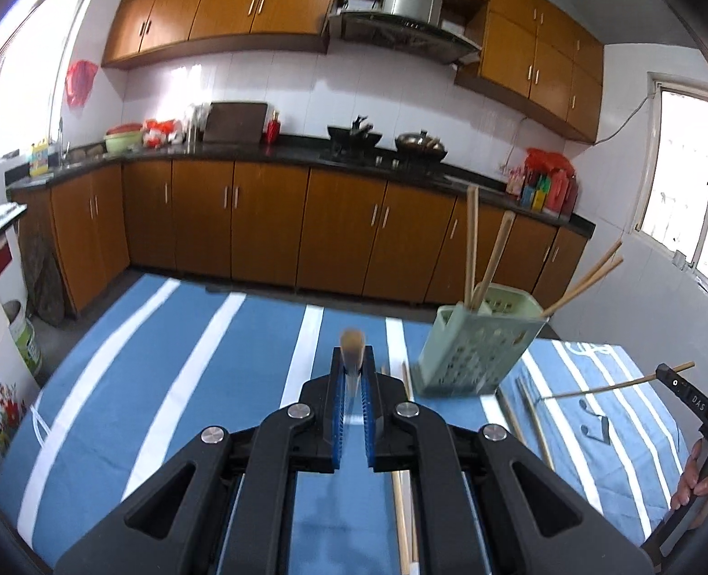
From the lens, the surface at (384, 133) is about 1.6 m away.
As the crow flies, the surface at (509, 153) to the surface at (345, 237) is 1.5 m.
In camera coordinates, the surface at (428, 234) has a depth of 1.4 m.
The distance from the camera to the surface at (275, 295) comes out to 1.5 m.
In the real scene, the surface at (428, 234) and the surface at (384, 133) are separated by 0.8 m, point to point.
Seen from the camera, the surface at (285, 382) lies at a depth of 0.3 m.
